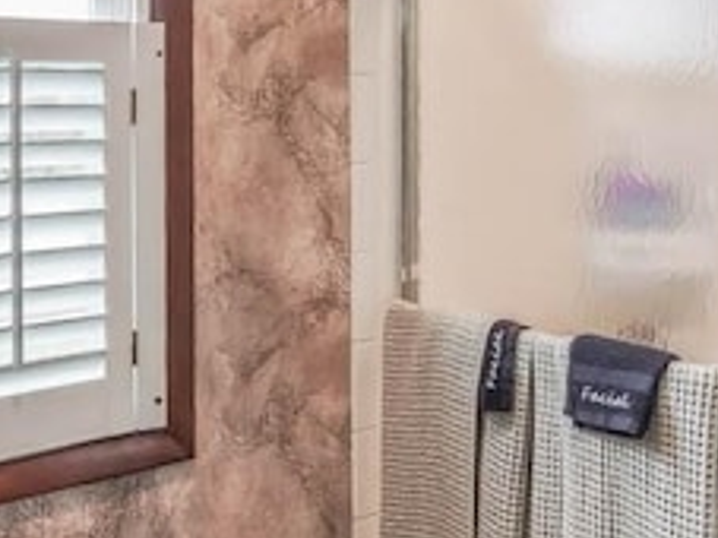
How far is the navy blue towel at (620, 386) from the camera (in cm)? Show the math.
Edge pixels: (566, 377), (659, 397)
True span ≈ 14.0 cm
Apparent span = √((659 - 566)² + (397 - 377)²) = 95 px
Focal length ≈ 1020 px
Depth = focal length · true span / apparent span = 1020 · 14.0 / 95 = 150.3 cm
